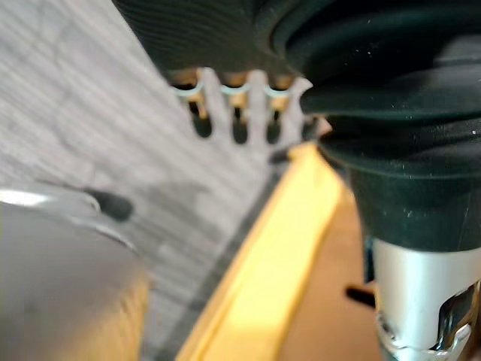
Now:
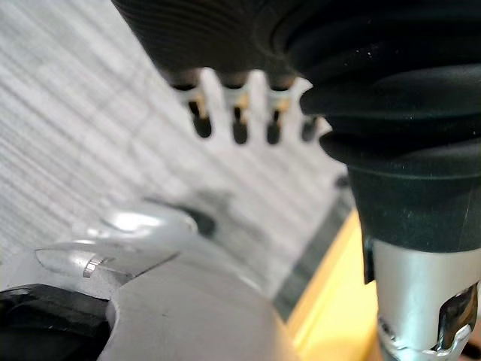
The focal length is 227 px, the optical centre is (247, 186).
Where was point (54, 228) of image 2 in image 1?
out of view
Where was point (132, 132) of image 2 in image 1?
[21, 101]
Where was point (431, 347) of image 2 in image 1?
on the gripper
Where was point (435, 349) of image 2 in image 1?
on the gripper
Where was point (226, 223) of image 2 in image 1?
[147, 205]
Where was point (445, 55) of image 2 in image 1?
on the gripper
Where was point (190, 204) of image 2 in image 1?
[103, 184]
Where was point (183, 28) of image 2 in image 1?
on the gripper
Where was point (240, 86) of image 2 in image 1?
on the gripper
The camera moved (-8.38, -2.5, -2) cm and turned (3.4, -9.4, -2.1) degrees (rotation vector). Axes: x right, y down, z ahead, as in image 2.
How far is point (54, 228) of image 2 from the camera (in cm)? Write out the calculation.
Match in image 1: out of view, so can't triangulate
Depth by eye ≈ 44.6 cm
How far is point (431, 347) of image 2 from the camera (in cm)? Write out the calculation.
Match in image 1: it moves with the camera, so can't triangulate
Depth by eye ≈ 5.8 cm
